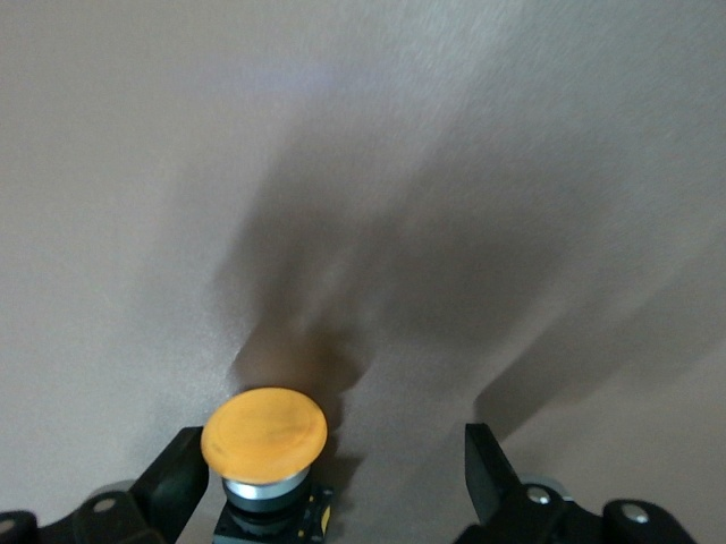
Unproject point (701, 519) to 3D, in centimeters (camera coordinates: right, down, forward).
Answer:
(11.8, 8.6, 15.3)

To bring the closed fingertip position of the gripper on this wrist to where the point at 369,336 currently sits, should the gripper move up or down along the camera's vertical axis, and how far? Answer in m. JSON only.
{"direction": "up", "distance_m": 0.039}

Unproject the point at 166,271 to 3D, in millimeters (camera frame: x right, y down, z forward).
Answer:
(-67, -1, 146)

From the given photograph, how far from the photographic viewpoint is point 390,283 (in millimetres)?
138

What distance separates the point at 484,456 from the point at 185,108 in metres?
0.133

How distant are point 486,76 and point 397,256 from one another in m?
0.055

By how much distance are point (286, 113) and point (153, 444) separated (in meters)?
0.138

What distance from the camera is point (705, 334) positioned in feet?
0.429

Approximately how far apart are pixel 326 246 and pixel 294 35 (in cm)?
5.9

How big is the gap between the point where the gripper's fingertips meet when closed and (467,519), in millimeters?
61

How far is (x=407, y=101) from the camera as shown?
0.119m

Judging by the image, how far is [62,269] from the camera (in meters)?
0.151

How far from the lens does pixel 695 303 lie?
0.420ft

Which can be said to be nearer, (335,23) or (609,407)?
(335,23)

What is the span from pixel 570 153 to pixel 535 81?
2.1 centimetres

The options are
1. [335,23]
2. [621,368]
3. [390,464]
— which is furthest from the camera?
[390,464]

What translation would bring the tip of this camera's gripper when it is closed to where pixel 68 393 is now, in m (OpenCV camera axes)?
(-0.105, -0.013, 0.006)

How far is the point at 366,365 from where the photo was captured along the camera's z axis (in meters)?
0.149

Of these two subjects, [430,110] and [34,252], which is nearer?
[430,110]

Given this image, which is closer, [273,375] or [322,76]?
[322,76]

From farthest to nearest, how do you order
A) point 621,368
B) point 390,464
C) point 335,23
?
point 390,464, point 621,368, point 335,23

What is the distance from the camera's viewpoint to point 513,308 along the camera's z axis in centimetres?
13.6

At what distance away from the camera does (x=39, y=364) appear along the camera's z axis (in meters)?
0.166

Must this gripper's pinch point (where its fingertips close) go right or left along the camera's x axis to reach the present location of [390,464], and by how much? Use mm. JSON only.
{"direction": "right", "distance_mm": 20}

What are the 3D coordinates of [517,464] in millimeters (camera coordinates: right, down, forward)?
(54, 68, 155)

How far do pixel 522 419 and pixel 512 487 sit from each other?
0.133 feet

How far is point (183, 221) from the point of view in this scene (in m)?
0.140
